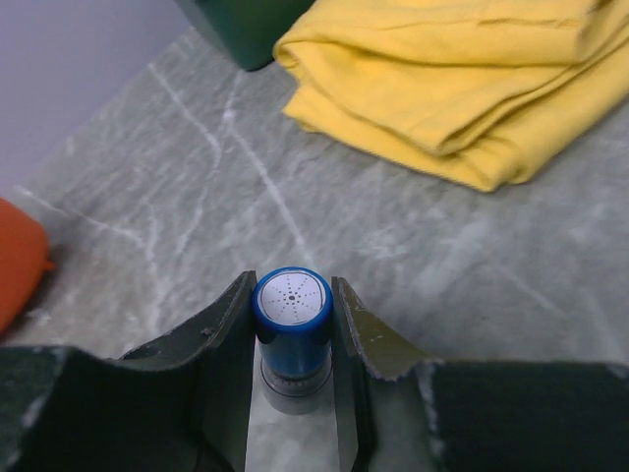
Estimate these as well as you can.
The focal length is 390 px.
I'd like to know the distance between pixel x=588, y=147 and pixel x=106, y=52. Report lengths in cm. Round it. 56
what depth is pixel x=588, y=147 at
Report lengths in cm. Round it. 19
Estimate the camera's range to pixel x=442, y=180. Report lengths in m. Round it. 0.22
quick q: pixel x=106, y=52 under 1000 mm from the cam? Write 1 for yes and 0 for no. 1
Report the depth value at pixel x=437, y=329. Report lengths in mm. 173
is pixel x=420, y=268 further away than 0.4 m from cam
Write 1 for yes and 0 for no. 0
